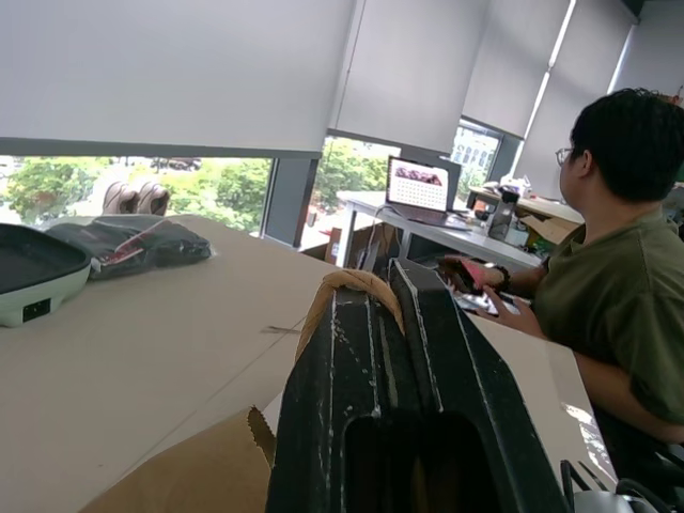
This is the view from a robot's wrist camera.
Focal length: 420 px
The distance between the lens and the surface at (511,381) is 6 centimetres.
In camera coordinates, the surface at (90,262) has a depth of 48 centimetres.
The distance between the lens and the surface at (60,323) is 43 centimetres.
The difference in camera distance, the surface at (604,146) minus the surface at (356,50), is -75 centimetres.
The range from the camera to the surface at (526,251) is 151 centimetres.
